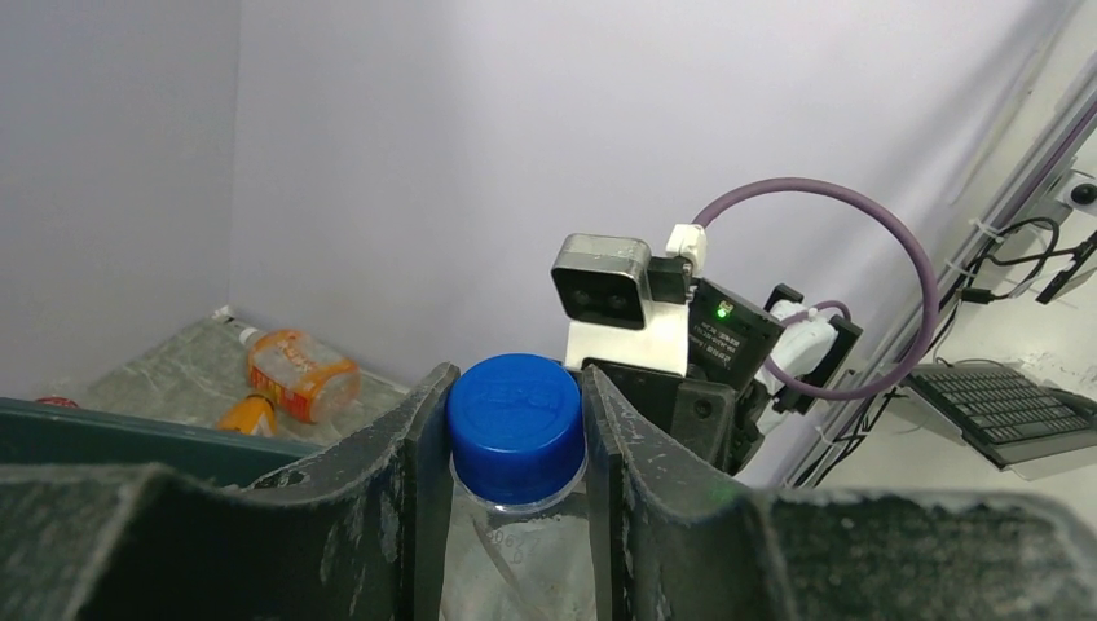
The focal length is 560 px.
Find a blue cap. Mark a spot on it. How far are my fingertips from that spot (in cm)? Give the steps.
Where the fingertips would meet: at (524, 379), depth ≈ 14.9 cm
Blue cap: at (516, 424), depth ≈ 12.4 cm
Forward = object depth − fingertip depth = 12.4 − 14.9 = -2.5 cm
Right of the fingertips ≈ -0.1 cm
Down from the fingertips ≈ 0.7 cm
Total distance = √(forward² + right² + down²) = √((-2.5)² + (-0.1)² + 0.7²) = 2.6 cm
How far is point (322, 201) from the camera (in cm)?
85.7
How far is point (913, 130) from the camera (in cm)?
68.7
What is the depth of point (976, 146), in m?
0.68
